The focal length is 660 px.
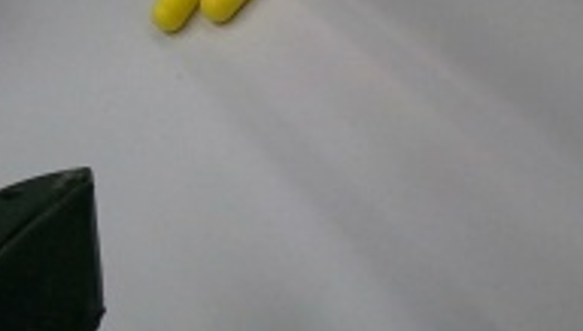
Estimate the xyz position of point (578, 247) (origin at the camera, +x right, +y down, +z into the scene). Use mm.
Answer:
(66, 19, 146)

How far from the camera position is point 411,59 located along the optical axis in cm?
19.2

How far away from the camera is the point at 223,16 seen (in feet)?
0.703

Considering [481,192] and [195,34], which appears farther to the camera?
[195,34]

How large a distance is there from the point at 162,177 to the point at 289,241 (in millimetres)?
43

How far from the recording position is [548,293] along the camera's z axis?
14.2 centimetres

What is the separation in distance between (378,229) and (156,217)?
0.191ft

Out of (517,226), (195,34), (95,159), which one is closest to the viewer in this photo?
(517,226)

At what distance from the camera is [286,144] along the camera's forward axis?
182 mm

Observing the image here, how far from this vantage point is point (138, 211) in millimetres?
179

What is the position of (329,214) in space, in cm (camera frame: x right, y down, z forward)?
(1.0, 1.2, 16.5)

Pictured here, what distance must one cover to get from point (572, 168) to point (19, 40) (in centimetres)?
18.3

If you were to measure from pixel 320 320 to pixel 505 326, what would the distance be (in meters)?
0.041

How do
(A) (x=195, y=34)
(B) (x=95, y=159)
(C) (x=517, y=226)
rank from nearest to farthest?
1. (C) (x=517, y=226)
2. (B) (x=95, y=159)
3. (A) (x=195, y=34)

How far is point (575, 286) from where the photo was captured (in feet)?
0.463

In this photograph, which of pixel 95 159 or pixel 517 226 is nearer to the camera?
pixel 517 226

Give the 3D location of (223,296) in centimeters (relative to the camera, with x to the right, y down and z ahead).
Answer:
(-1.6, 3.0, 15.8)

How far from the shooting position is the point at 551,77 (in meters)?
0.177

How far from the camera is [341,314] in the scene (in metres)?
0.149

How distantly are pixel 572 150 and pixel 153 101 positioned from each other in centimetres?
12.0

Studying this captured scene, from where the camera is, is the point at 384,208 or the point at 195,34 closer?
the point at 384,208

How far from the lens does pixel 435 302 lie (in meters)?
0.146

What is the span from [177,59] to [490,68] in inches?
3.80
